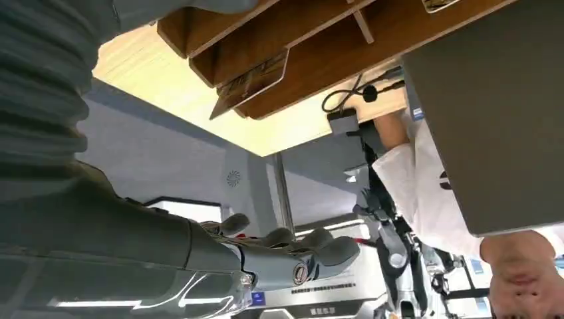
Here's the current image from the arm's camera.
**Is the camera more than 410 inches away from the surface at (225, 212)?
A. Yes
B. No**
B.

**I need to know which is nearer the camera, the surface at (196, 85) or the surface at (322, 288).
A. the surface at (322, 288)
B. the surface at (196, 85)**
B.

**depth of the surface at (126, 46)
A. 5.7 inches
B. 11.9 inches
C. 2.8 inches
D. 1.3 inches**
B.

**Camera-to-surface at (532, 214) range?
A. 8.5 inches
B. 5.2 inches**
A.

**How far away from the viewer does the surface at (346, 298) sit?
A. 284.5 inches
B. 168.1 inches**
A.

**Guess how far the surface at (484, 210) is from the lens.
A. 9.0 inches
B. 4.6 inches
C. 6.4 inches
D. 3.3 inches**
A.

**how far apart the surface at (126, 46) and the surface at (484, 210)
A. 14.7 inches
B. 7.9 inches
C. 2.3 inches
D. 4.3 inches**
A.

